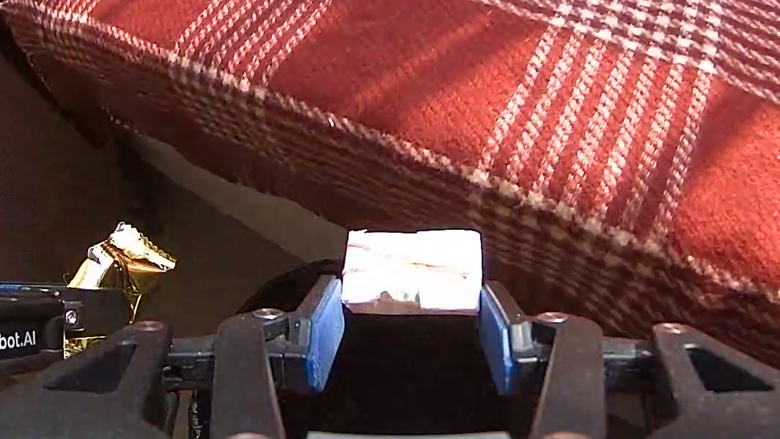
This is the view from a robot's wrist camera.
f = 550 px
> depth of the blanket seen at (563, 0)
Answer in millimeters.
About 275 millimeters.
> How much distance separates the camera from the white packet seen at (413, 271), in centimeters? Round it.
About 15 centimeters.
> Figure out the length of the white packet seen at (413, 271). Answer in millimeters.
About 38 millimeters.
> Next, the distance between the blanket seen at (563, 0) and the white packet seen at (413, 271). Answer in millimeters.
About 190 millimeters.
